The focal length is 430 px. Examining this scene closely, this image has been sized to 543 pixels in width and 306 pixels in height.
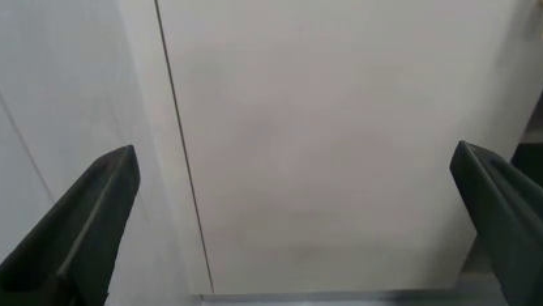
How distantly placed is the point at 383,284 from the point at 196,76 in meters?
0.475

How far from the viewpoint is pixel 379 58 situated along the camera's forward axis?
0.446 metres

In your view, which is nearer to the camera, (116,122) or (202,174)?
(116,122)

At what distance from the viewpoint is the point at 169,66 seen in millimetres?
447

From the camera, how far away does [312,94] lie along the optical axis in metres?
0.472

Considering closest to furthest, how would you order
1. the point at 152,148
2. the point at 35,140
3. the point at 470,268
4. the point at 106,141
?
the point at 35,140
the point at 106,141
the point at 152,148
the point at 470,268

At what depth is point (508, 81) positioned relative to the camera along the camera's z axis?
0.467m

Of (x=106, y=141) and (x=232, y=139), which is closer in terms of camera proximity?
(x=106, y=141)

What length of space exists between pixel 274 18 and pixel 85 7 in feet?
0.568

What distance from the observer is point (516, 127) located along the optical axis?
0.507m

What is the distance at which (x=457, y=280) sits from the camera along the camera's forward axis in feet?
2.325

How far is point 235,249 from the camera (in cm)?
63.0

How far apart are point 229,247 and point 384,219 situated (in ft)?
0.756

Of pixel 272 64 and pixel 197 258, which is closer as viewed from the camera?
pixel 272 64

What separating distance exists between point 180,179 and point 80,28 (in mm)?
263

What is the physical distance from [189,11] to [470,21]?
0.272 meters

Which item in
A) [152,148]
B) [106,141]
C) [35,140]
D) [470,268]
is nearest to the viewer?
[35,140]

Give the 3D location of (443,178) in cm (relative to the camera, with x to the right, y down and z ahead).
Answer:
(22.1, 3.4, 55.3)

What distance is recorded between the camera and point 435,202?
0.580 metres

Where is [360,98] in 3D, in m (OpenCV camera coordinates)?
(0.097, -0.059, 0.476)

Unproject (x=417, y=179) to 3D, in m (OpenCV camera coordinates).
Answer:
(0.187, 0.036, 0.553)

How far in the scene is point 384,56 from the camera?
0.446 m

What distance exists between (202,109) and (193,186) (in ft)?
0.394
